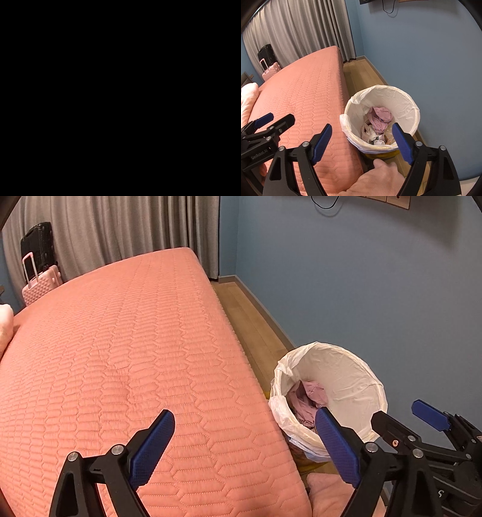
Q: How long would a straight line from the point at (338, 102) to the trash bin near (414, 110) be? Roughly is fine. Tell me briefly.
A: The point at (338, 102) and the trash bin near (414, 110) are 294 millimetres apart.
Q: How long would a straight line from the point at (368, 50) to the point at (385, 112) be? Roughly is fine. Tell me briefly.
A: The point at (368, 50) and the point at (385, 112) are 1260 millimetres apart.
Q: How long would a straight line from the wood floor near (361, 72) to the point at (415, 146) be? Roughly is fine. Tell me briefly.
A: The wood floor near (361, 72) and the point at (415, 146) are 1437 millimetres apart.
